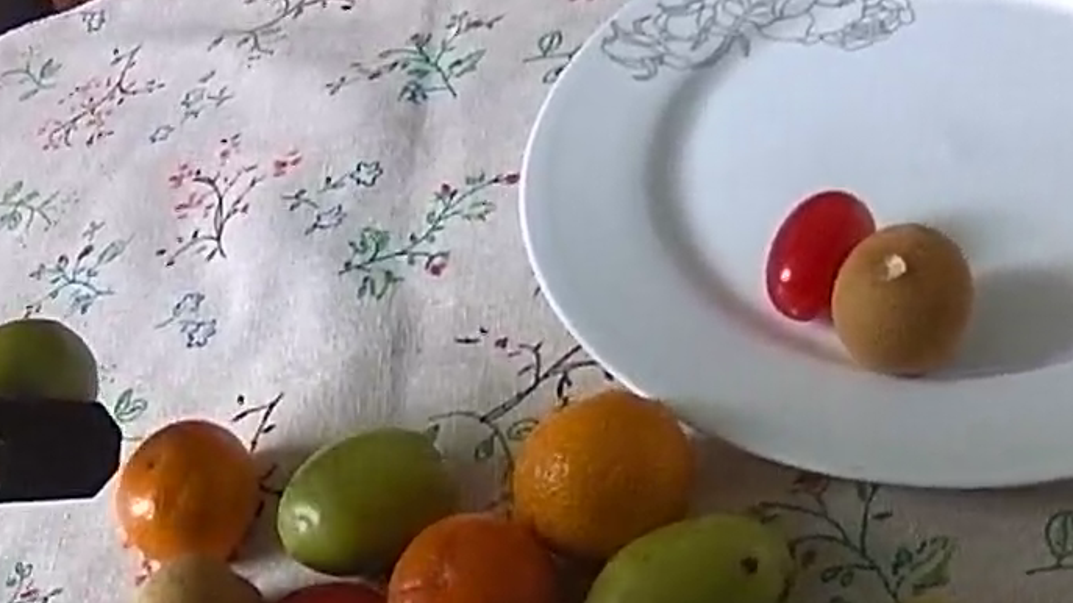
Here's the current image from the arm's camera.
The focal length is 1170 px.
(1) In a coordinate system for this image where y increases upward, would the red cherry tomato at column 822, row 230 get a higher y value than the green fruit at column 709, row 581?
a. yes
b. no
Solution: a
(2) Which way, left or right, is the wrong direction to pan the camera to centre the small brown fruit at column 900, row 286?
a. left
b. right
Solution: a
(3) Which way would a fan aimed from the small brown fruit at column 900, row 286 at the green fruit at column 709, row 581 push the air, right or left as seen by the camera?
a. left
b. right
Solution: a
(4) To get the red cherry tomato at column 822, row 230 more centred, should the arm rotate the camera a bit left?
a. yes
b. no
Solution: b
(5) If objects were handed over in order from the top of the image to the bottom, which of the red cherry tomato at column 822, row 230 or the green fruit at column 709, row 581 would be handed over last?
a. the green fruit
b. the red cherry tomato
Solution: a
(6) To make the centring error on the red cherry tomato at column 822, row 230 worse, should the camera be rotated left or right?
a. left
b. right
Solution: a
